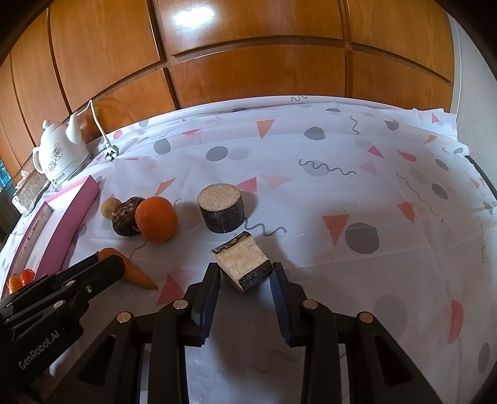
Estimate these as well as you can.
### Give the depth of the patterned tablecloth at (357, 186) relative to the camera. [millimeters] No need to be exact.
169 millimeters

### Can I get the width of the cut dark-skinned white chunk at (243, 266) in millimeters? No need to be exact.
25 millimeters

